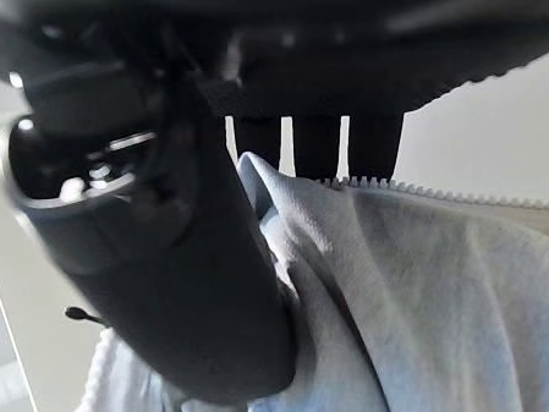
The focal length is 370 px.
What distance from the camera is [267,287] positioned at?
6.8cm

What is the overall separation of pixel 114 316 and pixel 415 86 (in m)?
0.069

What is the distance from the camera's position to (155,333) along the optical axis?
0.064 metres

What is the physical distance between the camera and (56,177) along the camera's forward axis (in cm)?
5.6

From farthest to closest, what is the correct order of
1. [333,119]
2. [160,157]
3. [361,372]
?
[333,119]
[361,372]
[160,157]

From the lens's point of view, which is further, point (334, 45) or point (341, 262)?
point (341, 262)

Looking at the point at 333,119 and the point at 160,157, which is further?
the point at 333,119

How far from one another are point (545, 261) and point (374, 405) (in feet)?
0.194

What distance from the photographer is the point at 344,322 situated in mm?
76

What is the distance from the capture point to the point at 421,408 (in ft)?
0.226

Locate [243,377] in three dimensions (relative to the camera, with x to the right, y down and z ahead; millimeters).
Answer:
(-6, 35, 71)

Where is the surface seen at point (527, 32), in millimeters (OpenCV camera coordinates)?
(38, -26, 60)

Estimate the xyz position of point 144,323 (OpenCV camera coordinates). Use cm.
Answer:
(-2.3, 2.1, 6.3)

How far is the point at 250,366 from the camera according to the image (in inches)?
2.77

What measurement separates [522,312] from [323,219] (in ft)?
0.174

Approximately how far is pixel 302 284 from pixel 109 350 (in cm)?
4.5

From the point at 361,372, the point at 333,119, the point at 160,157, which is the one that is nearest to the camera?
the point at 160,157

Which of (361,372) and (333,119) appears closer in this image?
(361,372)

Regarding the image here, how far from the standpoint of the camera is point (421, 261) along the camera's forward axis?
86mm

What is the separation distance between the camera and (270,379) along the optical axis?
7.2 centimetres

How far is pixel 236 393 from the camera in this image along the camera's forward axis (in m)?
0.073

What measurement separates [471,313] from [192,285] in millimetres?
62
